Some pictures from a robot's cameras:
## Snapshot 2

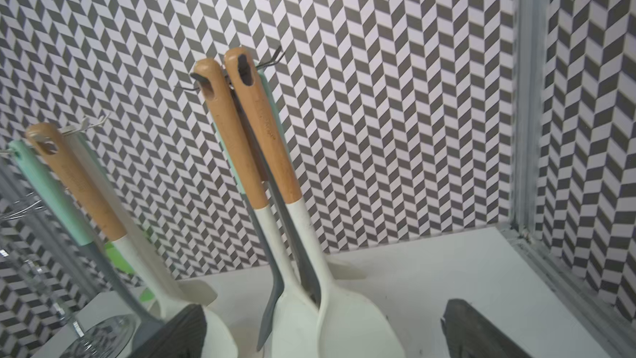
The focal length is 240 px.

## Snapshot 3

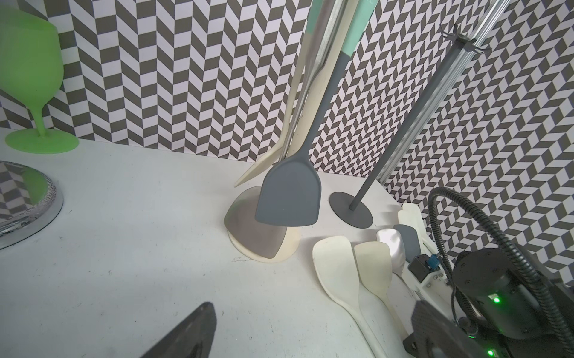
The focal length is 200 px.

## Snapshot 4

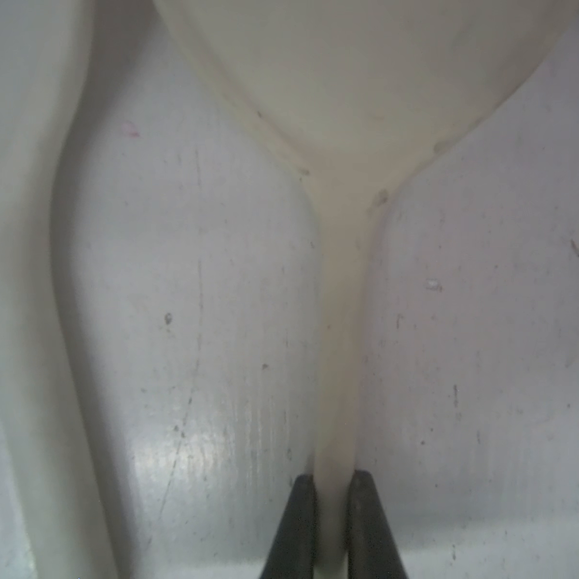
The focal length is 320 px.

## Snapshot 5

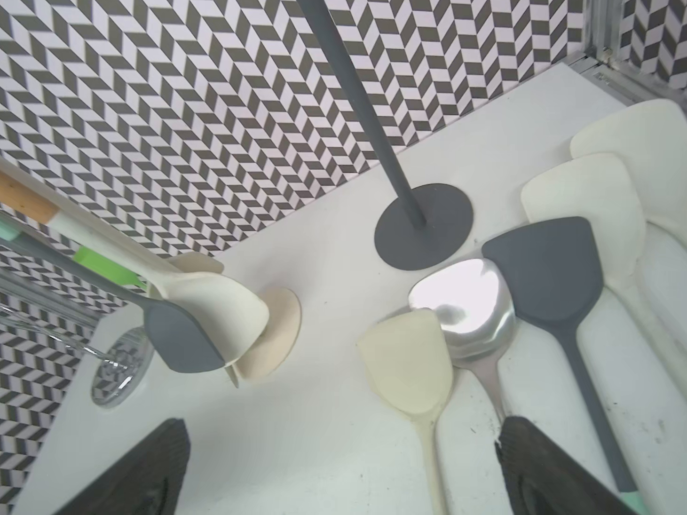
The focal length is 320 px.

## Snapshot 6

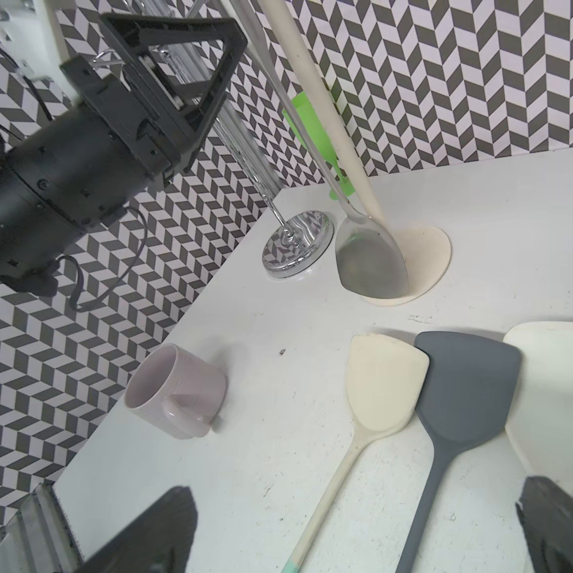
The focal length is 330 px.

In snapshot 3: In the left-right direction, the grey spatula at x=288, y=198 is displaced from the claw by 0.02 m left.
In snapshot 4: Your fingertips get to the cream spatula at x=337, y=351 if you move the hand 0.01 m right, 0.04 m up and 0.01 m forward.
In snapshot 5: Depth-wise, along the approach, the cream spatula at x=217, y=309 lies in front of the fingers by 0.25 m.
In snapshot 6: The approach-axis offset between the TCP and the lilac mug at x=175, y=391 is 0.26 m.
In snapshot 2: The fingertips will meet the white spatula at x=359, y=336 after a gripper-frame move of 0.06 m right, 0.18 m down and 0.10 m forward.
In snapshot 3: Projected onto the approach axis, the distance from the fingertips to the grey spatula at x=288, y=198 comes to 0.18 m.
